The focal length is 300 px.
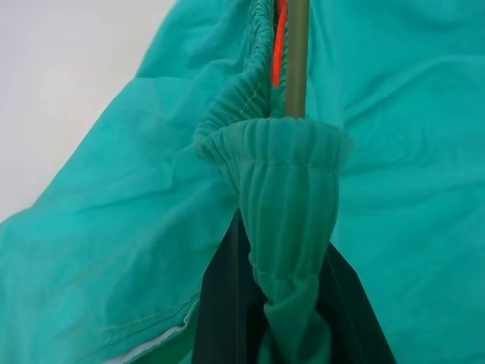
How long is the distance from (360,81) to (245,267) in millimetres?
124

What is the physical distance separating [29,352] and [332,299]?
0.15 meters

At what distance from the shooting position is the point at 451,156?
147 mm

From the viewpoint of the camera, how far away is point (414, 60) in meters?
0.15

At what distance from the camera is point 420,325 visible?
136 mm

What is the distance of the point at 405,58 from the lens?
150 mm

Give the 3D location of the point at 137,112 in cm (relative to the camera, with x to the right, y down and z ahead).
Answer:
(-5.5, -3.8, 15.8)

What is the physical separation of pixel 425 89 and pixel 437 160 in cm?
3.7

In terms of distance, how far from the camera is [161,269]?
0.12m

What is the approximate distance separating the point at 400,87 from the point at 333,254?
4.78 inches

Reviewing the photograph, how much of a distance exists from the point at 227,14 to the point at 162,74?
47mm

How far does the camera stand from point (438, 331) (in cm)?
13.4

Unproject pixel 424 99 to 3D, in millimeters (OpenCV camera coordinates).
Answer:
(94, -44, 152)

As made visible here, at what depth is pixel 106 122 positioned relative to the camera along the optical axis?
0.16 m

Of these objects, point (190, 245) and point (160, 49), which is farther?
point (160, 49)

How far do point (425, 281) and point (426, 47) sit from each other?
115 mm

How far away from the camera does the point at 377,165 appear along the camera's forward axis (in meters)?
0.15

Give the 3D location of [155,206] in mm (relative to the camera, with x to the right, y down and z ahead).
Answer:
(-39, 10, 137)

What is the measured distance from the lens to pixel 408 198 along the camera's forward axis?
14.7 centimetres
